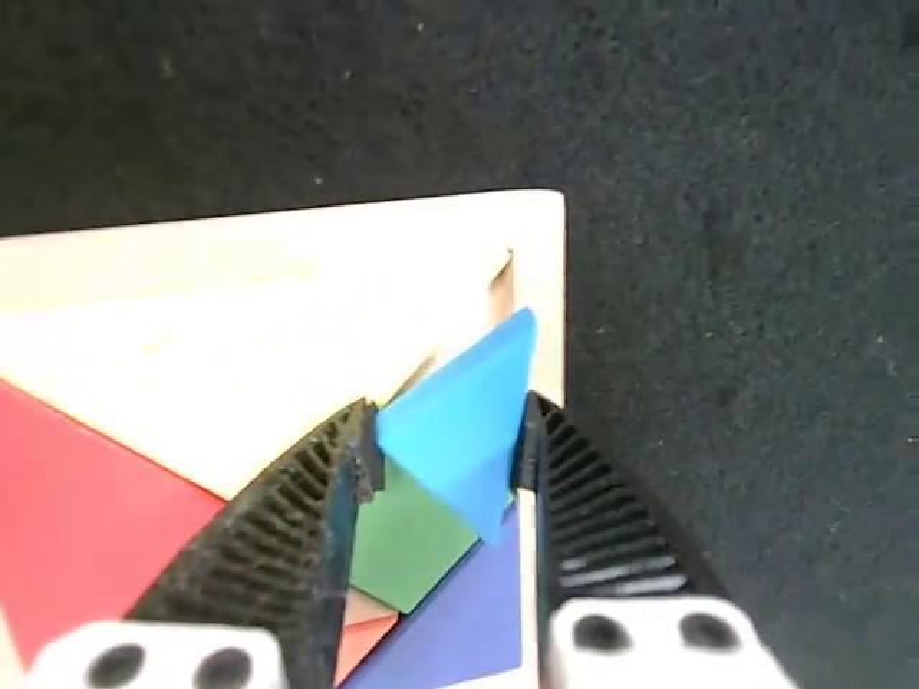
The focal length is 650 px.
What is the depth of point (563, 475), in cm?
10.6
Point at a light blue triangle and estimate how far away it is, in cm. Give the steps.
Position in the image: (451, 429)
Opposite edges: (390, 403), (519, 427)
Size in pixels = sqrt((519 - 390)^2 + (427 - 403)^2) = 131 px
Real size: about 2.4 cm
Distance from the camera = focal length * real size / size in pixels = 650 * 2.4 / 131 = 11.9 cm
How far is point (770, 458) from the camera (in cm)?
17.5
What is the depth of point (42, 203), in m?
0.110
